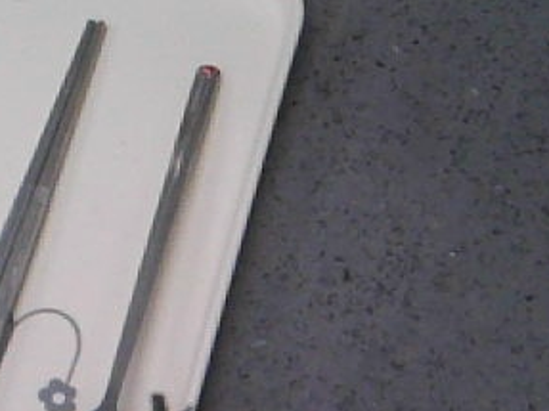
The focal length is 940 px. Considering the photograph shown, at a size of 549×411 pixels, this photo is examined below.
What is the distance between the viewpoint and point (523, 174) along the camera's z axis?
0.336m

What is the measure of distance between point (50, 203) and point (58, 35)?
0.072 meters

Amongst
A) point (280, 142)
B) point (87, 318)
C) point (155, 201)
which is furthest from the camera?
point (280, 142)

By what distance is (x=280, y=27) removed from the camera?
1.150ft

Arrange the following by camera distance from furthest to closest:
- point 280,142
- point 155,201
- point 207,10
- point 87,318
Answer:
point 207,10
point 280,142
point 155,201
point 87,318

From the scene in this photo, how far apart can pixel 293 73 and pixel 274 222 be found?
0.063 metres

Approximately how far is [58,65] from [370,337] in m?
0.146

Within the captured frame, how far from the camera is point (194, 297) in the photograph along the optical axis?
297mm

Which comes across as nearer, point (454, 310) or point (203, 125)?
point (454, 310)

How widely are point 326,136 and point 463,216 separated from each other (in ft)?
0.175

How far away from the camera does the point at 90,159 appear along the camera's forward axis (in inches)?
12.54

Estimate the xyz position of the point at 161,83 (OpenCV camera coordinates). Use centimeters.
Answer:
(-4.0, -4.4, 33.7)

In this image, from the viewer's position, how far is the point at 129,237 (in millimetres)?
305

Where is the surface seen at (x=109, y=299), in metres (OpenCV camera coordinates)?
(-0.052, 0.030, 0.293)

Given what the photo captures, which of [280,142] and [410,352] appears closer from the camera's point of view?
[410,352]

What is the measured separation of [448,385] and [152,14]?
17.0 cm

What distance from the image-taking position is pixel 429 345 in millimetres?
300

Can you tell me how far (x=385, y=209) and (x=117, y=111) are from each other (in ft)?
0.322

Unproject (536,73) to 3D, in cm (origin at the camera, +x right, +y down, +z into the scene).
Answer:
(9.3, -4.7, 35.9)

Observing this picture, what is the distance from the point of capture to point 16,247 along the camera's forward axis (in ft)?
0.975

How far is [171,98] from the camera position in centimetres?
33.4

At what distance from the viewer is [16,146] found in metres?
0.318

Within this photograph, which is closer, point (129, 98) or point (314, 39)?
point (129, 98)
